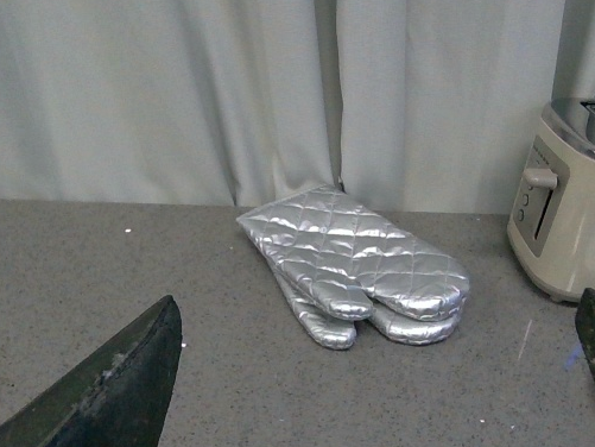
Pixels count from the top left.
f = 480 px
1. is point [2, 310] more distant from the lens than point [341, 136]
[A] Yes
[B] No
B
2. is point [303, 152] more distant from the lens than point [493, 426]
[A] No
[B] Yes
B
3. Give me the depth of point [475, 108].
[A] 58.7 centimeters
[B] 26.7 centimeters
A
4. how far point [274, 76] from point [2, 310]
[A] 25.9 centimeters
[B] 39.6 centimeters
B
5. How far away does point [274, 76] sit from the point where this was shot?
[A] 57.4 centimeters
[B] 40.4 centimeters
A
